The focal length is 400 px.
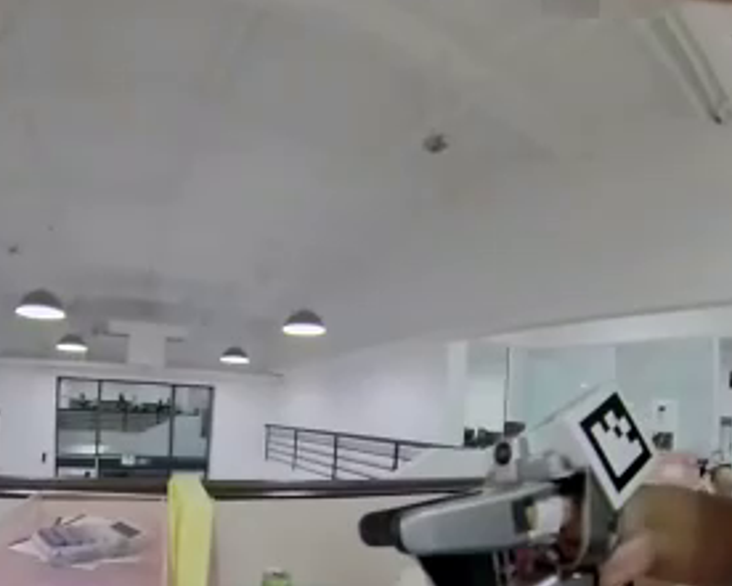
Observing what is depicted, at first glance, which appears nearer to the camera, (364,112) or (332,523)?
(332,523)

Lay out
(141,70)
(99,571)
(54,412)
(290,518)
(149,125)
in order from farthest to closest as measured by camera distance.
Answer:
(54,412) → (149,125) → (141,70) → (290,518) → (99,571)

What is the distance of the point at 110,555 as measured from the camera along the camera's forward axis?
35.0 cm

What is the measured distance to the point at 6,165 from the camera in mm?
2770

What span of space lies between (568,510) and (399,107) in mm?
3479

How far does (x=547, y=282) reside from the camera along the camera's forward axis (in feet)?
12.752

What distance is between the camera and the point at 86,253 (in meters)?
4.312

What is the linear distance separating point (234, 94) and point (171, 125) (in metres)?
0.592

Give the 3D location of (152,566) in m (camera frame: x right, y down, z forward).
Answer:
(-0.245, 0.322, 0.354)

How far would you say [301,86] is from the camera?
3.032 meters

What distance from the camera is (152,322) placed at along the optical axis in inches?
235.54

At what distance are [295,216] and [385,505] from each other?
3836 millimetres

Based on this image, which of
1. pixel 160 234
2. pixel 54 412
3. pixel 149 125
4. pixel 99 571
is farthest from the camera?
pixel 54 412

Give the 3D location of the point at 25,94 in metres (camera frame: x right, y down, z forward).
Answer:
(-2.235, -1.689, 2.305)

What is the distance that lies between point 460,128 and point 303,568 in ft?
11.630

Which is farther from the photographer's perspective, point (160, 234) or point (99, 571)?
point (160, 234)

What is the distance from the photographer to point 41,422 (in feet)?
17.078

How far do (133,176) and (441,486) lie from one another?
3.695m

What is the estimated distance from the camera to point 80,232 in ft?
12.905

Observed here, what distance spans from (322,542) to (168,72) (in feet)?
10.125

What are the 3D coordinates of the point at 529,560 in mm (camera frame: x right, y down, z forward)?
(126, 171, 244)

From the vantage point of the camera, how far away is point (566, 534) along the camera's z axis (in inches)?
8.95
